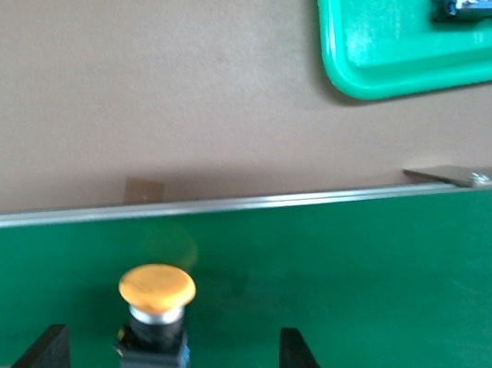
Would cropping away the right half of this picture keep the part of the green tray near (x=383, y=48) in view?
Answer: no
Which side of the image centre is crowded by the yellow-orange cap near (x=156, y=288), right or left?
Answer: left
